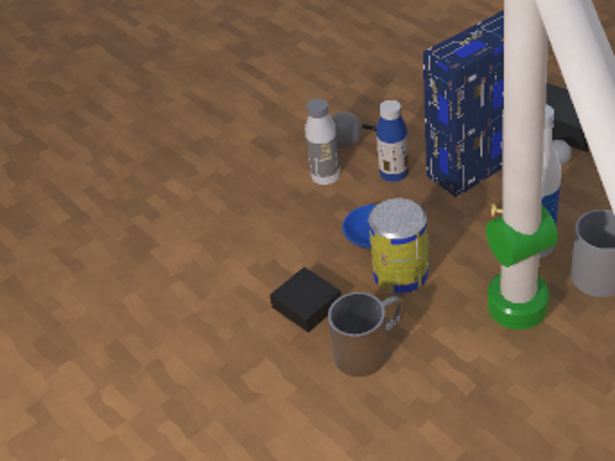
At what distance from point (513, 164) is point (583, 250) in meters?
0.214

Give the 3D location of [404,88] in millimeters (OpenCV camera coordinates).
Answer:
(162, -238, 1603)

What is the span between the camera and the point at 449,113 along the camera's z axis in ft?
4.279

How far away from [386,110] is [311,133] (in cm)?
11.4

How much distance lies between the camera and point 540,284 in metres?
1.219

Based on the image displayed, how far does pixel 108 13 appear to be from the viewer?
186.5 cm

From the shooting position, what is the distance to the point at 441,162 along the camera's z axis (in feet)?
4.537

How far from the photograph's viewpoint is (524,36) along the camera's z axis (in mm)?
937

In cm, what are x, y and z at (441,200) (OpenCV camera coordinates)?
(19.6, -4.4, 140.0)

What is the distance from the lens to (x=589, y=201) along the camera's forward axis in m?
1.364

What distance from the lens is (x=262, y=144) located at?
1534 mm

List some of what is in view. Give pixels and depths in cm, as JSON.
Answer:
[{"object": "box", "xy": [465, 106], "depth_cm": 129.4}, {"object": "mug", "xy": [359, 318], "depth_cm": 121.8}, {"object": "can", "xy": [398, 246], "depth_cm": 121.4}]

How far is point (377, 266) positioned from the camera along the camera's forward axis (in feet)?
4.141
